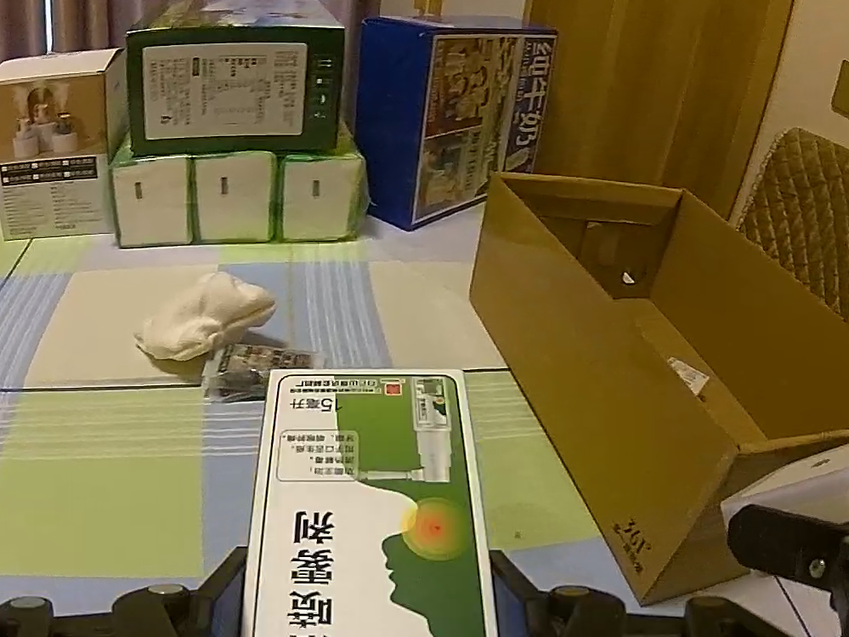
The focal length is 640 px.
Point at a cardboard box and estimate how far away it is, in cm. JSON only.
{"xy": [667, 463], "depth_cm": 31.1}
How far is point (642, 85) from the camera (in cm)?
81.0
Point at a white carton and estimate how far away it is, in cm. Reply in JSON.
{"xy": [54, 144], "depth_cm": 53.5}
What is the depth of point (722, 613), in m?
0.086
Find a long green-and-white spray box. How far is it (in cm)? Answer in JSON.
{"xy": [370, 538], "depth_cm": 13.5}
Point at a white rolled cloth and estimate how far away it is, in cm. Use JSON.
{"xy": [206, 316], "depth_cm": 45.0}
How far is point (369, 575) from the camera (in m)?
0.128
